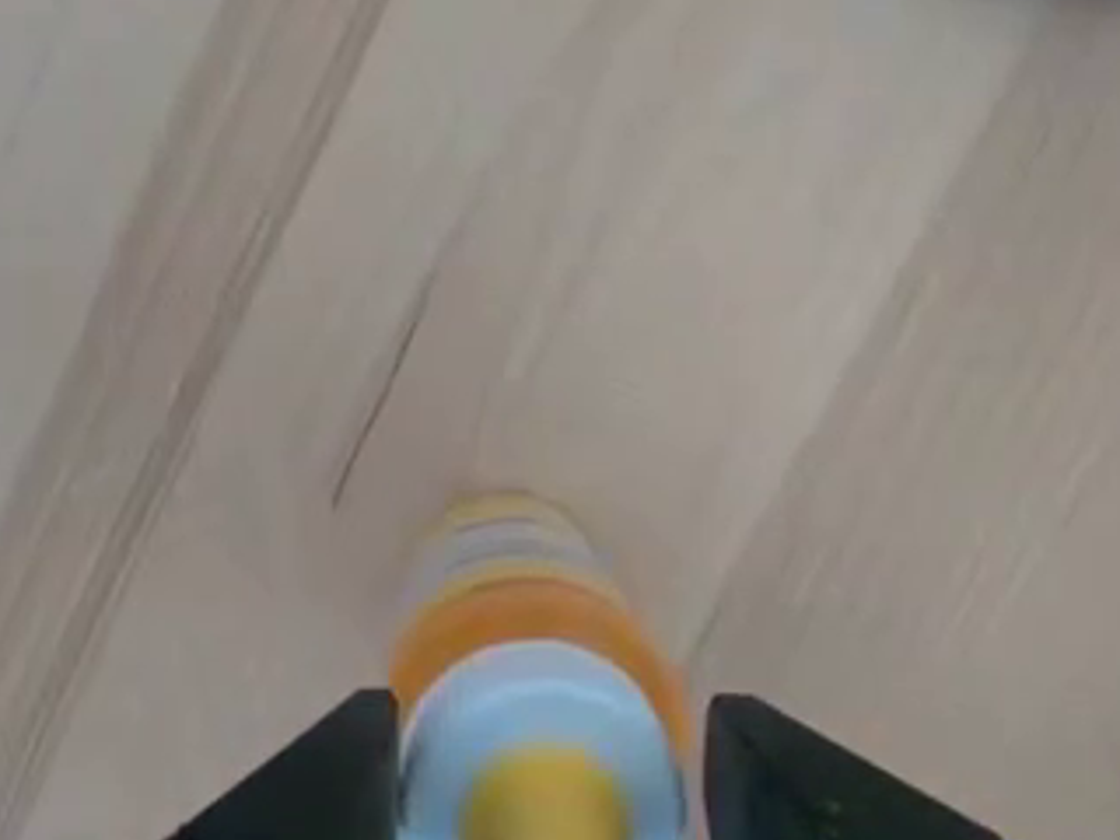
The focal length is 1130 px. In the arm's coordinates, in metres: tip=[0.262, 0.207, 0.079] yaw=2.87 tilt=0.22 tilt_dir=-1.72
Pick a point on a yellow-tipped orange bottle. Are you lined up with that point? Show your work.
Yellow-tipped orange bottle: pixel (526, 733)
Spot straight below the gripper: (549, 754)
Offset right in the image ≈ -0.002 m
Offset up in the image ≈ 0.005 m
Image right, in the arm's axes = (cos(yaw), sin(yaw)) = (cos(2.87), sin(2.87)) = (-0.963, 0.268)
Image up, in the arm's axes = (-sin(yaw), cos(yaw)) = (-0.268, -0.963)
Move = offset right * image right + offset up * image up = -0.002 * (-0.963, 0.268) + 0.005 * (-0.268, -0.963) = (0.001, -0.005) m
New position = tip + move = (0.262, 0.207) + (0.001, -0.005) = (0.263, 0.202) m
Length of the move = sqrt(0.001^2 + (-0.005)^2) = 0.005 m
Lined up (within 0.02 m)? 0.005 < 0.02, so yes
